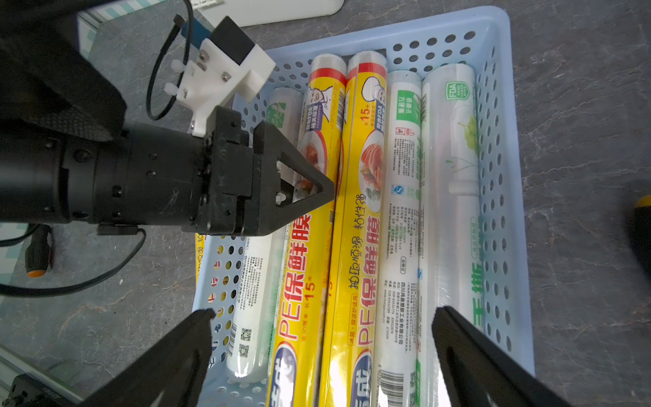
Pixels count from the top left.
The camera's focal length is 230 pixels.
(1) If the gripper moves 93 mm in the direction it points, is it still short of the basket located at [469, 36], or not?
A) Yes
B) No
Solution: A)
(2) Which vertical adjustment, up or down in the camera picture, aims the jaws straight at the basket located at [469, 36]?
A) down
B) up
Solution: B)
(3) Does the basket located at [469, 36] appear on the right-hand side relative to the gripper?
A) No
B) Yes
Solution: B)
